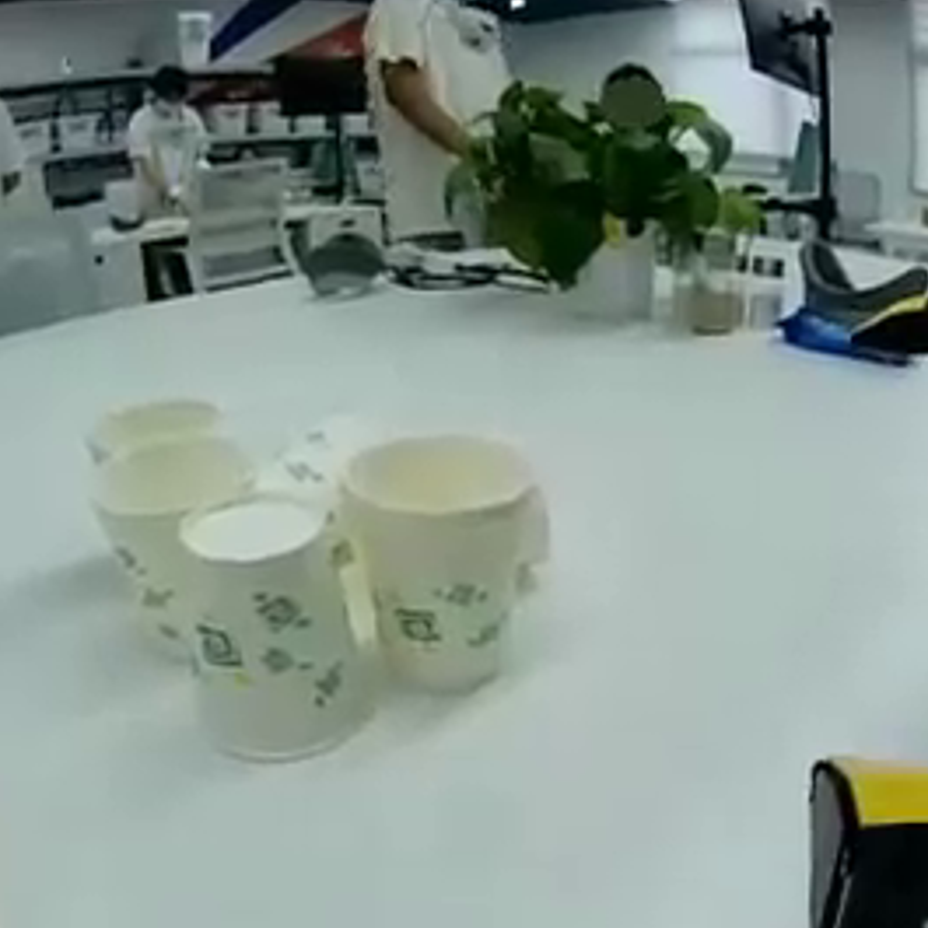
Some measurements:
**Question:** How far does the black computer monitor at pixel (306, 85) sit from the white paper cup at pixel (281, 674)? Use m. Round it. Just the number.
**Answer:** 4.32

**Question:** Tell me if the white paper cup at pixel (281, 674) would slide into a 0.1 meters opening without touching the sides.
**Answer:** Yes

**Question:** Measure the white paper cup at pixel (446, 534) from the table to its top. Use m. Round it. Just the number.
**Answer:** 0.09

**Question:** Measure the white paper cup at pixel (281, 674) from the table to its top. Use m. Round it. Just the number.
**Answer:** 0.09

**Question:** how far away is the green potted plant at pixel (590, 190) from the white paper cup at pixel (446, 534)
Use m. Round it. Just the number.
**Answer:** 0.66

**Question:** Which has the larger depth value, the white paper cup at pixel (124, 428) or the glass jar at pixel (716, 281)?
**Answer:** glass jar

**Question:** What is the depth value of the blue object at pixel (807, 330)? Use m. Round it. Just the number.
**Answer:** 0.75

